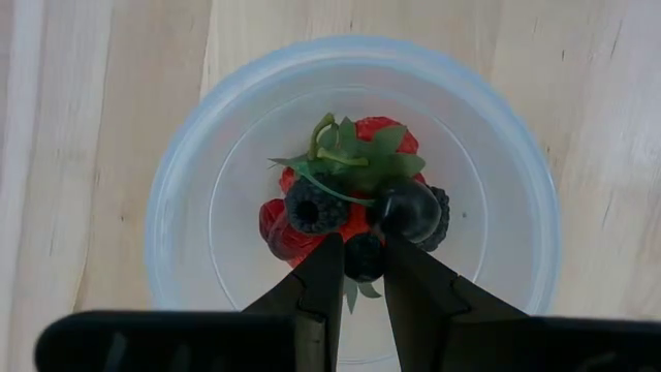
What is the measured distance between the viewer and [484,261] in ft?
0.576

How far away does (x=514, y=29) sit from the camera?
0.164m

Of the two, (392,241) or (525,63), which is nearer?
(392,241)

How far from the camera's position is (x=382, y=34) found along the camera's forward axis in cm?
16.4

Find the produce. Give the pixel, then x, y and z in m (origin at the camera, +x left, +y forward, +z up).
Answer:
(351,196), at (-0.006, 0.116, -0.002)

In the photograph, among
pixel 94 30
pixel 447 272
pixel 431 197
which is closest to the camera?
pixel 447 272

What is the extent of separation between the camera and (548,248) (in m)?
0.172

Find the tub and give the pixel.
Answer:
(182, 177)

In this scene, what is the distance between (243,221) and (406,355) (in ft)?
0.362

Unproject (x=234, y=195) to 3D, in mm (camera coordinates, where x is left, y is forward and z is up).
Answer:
(49, 166, -3)

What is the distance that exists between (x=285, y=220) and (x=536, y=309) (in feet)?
0.472

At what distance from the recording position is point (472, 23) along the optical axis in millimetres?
164

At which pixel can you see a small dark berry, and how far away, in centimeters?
[364, 256], 10.1 centimeters

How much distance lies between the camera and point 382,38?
165 millimetres

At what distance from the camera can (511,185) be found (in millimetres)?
170

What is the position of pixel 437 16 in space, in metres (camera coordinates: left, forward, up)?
(-0.051, 0.163, 0.086)

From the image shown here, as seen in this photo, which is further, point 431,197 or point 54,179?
point 54,179

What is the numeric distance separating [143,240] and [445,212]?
15.0cm

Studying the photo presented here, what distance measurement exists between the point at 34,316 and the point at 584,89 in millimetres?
309

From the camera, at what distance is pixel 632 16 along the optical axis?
6.43 inches
